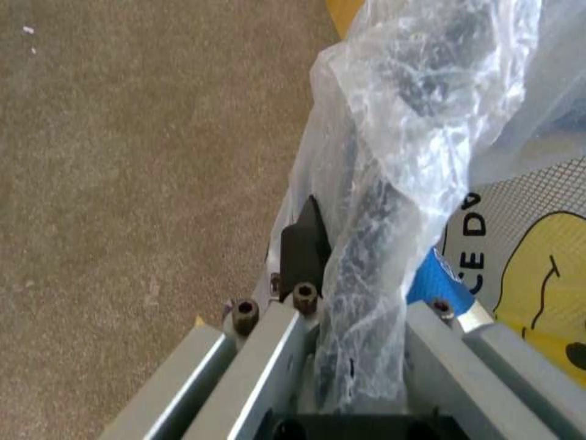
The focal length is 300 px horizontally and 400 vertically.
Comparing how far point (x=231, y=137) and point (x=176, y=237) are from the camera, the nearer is point (x=176, y=237).
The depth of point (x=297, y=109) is 468 mm.
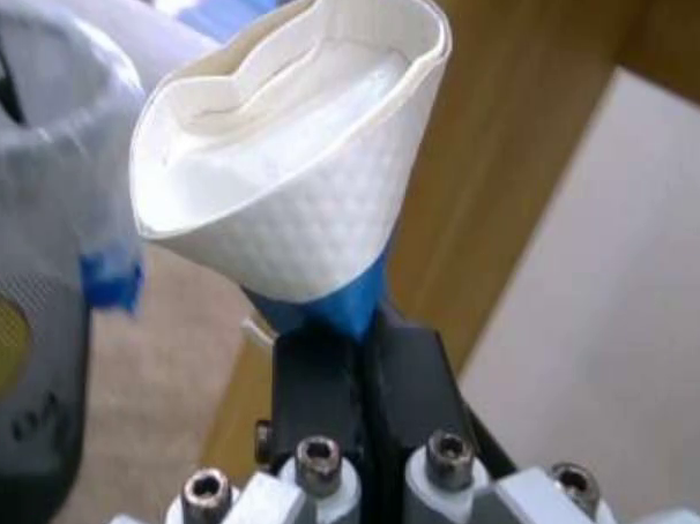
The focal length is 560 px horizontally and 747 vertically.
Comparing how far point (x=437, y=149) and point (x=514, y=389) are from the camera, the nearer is point (x=437, y=149).
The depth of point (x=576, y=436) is 994 mm.
